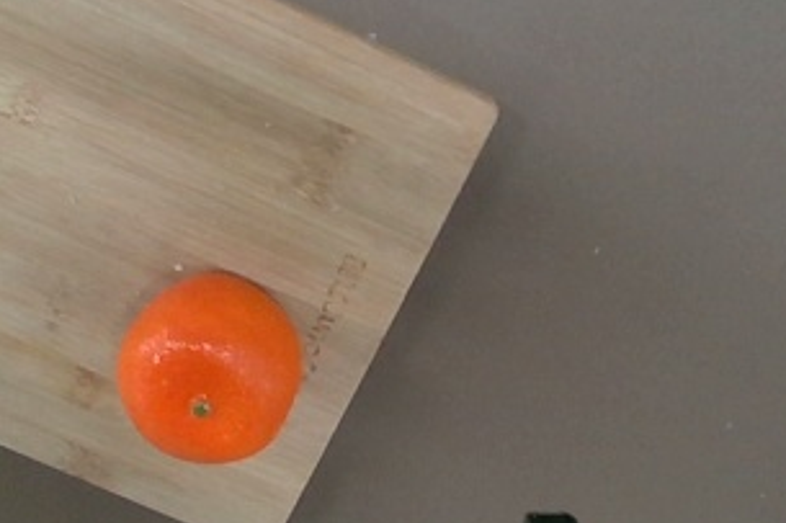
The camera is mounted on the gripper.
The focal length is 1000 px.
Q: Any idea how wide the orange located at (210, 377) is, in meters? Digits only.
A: 0.073
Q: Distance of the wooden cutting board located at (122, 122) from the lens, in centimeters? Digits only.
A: 41.7
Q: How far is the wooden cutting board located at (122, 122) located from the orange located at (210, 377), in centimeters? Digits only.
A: 11.2
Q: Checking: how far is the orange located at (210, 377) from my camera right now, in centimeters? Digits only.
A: 38.2
